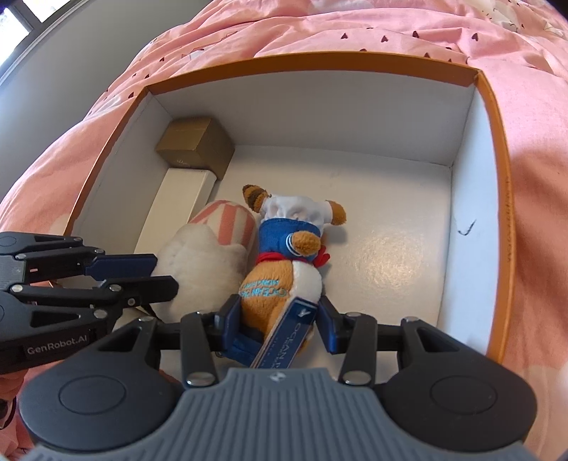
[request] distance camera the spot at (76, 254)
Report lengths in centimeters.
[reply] 14.6 cm.
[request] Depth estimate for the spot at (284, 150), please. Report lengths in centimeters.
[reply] 26.9 cm.
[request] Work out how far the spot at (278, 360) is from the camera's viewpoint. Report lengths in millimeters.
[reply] 124 mm.
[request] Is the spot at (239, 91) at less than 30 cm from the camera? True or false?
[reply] True.
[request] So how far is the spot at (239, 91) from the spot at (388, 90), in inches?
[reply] 4.9 in.
